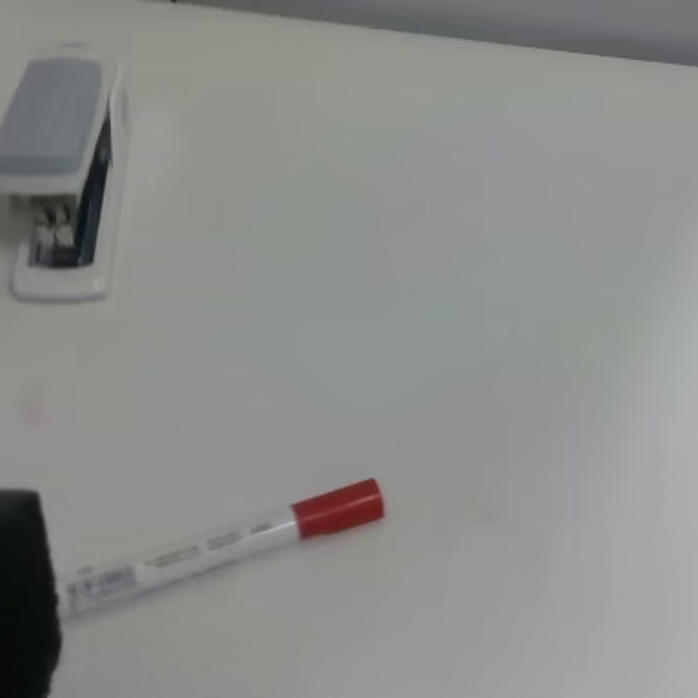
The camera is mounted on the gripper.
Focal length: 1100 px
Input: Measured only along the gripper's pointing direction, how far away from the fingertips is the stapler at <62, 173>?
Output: 15.6in.
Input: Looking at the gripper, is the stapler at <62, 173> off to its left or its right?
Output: Left.
